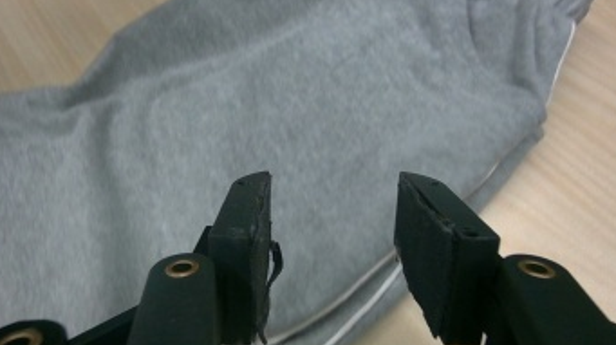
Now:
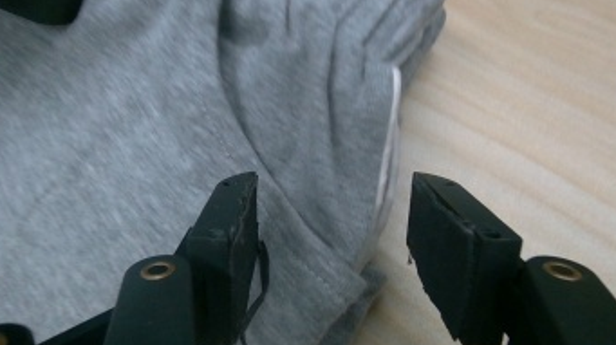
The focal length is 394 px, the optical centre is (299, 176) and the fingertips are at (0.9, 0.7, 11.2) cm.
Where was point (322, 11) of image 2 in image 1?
out of view
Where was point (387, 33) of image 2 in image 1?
[566, 4]
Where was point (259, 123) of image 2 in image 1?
[484, 40]
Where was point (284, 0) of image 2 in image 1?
out of view
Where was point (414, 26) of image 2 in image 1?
[584, 4]
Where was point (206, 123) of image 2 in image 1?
[454, 34]
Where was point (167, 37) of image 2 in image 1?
out of view
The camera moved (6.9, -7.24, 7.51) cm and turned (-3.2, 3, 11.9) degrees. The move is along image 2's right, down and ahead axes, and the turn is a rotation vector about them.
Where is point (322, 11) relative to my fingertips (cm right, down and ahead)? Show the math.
Match in image 1: out of view, so can't triangulate
Depth ≈ 10.2 cm
Right of the camera = (x − centre x) × depth ÷ focal length = (322 − 299) × 10.2 ÷ 394 = 0.6 cm
Down from the camera = (y − centre y) × depth ÷ focal length = (11 − 176) × 10.2 ÷ 394 = -4.3 cm
Offset = (right, down, depth) − fingertips = (0.6, -4.3, 10.2) − (0.9, 0.7, 11.2) = (-0.3, -5.0, -1.0) cm
Is that point where the fingertips would close? no
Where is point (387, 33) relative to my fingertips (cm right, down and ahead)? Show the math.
Match in image 1: (566, 4)
Lens distortion: small
Without the rotation = (566, 4) rotated by (3.2, -3, -11.9) degrees = (502, -67)
Parallax in x = 502 − 387 = 115 px
Pixels from centre = 502 − 299 = 203 px
Depth = (focal length × move right − pixels from centre × move ahead) ÷ parallax = (394 × 6.9 − 203 × 7.51) ÷ 115 = (2718.6 − 1524.53) ÷ 115 = 1194.07 ÷ 115 = 10.4 cm
Right of the camera = (x − centre x) × depth ÷ focal length = (387 − 299) × 10.4 ÷ 394 = 2.3 cm
Down from the camera = (y − centre y) × depth ÷ focal length = (33 − 176) × 10.4 ÷ 394 = -3.8 cm
Offset = (right, down, depth) − fingertips = (2.3, -3.8, 10.4) − (0.9, 0.7, 11.2) = (1.4, -4.5, -0.8) cm
Is that point where the fingertips would close? no
